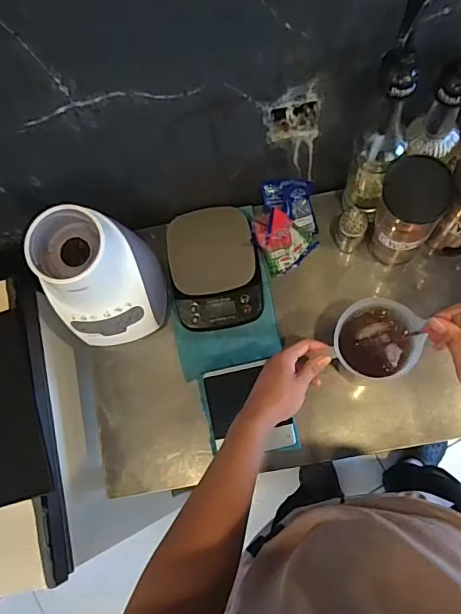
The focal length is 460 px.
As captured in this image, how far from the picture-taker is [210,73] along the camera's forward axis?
55.8cm

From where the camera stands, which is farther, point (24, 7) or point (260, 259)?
point (260, 259)

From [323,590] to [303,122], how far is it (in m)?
0.574

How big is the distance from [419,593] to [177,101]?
22.29 inches

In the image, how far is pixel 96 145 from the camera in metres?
0.645

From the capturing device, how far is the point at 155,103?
0.589 m

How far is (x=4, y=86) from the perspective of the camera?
54.4 cm

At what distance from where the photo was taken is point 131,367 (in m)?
0.792

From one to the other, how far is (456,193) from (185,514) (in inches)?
20.76

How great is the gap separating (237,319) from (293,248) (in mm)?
150

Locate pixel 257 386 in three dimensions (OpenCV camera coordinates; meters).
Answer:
(0.036, 0.104, 0.576)

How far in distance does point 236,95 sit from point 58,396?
22.11 inches

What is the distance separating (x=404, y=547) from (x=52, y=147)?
1.976ft

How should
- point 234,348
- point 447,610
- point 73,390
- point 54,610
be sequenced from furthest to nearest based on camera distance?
1. point 54,610
2. point 73,390
3. point 234,348
4. point 447,610

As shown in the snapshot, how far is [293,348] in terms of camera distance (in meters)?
0.613

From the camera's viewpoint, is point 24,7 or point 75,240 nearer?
point 24,7

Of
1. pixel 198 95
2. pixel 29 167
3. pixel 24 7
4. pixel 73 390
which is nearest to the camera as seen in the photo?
pixel 24 7

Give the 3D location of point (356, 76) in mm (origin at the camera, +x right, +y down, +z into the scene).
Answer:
(152, -267, 578)

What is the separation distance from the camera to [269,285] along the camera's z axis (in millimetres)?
798

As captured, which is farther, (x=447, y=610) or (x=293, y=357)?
(x=293, y=357)

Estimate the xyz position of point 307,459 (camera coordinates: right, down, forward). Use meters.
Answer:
(0.128, 0.254, 0.717)

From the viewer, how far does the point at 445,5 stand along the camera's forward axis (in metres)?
0.506

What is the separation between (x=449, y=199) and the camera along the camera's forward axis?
61.0 cm
